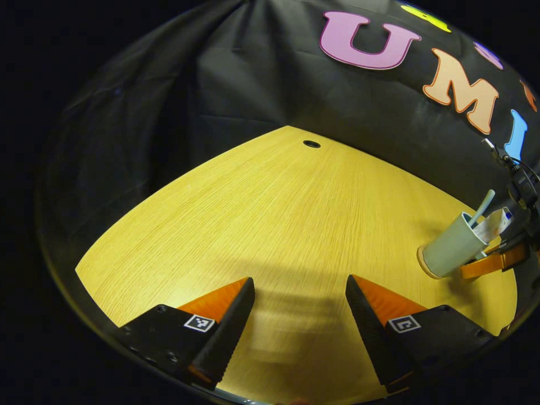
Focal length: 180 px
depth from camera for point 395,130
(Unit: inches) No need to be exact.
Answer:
18 inches
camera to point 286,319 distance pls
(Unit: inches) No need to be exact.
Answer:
6 inches
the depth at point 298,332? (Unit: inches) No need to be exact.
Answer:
5 inches
